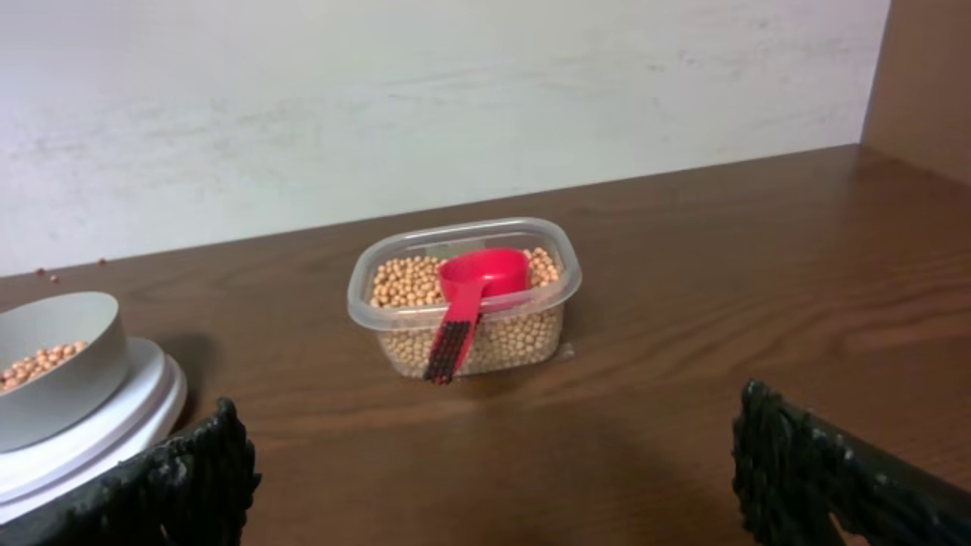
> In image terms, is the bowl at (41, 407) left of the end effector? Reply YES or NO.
YES
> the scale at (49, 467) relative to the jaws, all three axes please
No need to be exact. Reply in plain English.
The move is 25 cm to the left, 15 cm down and 14 cm forward.
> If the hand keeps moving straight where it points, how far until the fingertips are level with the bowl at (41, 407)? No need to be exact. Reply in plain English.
The bowl at (41, 407) is 15 cm ahead.
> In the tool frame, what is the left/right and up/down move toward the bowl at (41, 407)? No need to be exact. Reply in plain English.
The in-plane displacement from the gripper axis to the bowl at (41, 407) amounts to 25 cm to the left and 12 cm down.
